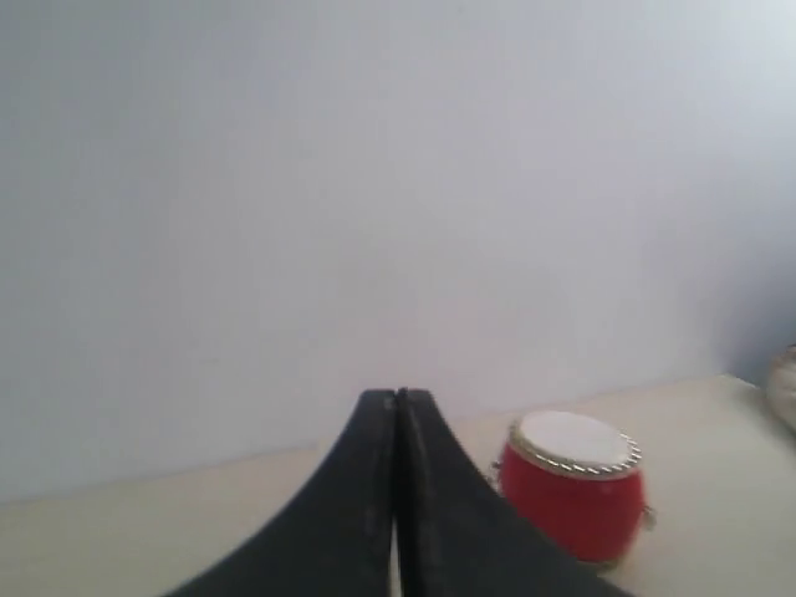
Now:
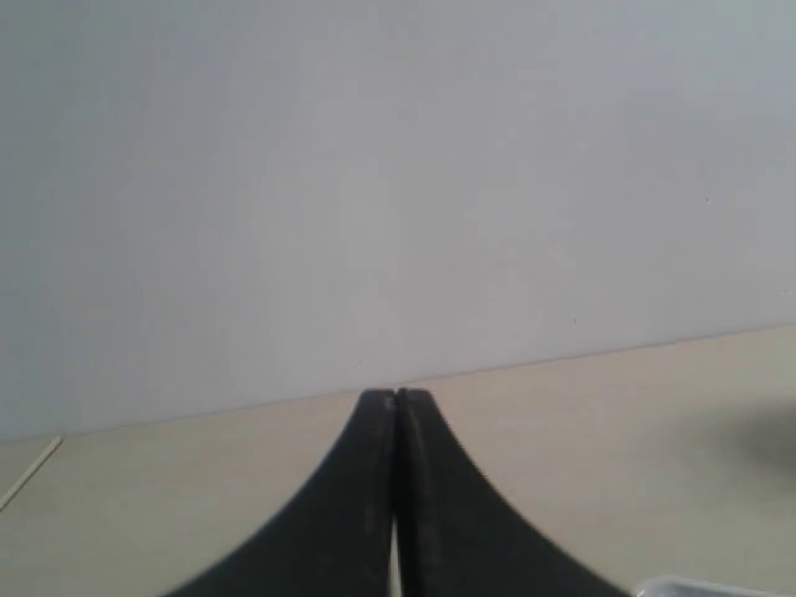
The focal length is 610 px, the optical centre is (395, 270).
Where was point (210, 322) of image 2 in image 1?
out of view
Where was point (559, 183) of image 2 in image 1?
[279, 286]
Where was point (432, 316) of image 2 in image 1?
[137, 409]
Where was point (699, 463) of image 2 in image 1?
hidden
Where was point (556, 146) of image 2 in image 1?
[279, 252]
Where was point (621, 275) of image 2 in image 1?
[328, 371]
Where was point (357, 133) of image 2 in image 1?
[68, 217]
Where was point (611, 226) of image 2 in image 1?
[323, 328]
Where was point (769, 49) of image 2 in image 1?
[455, 196]
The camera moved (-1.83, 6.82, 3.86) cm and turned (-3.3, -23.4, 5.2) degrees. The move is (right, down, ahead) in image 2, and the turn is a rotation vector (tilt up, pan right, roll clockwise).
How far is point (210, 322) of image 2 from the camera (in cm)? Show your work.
Match in image 1: out of view, so can't triangulate
Depth by eye ≈ 66.3 cm
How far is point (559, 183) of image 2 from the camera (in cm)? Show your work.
Match in image 1: (279, 286)
Lens distortion: small
Corrected for the turn = (279, 286) rotated by (3.3, 23.4, -5.2) degrees = (532, 249)
Shift in y = 249 − 183 = 66 px
Pixels from centre = 249 − 270 = -21 px
Depth = (focal length × move down − pixels from centre × move ahead) / shift = (610 × 6.82 − (-21) × 3.86) / 66 = (4160.2 − (-81.06)) / 66 = 4241.26 / 66 = 64.3 cm
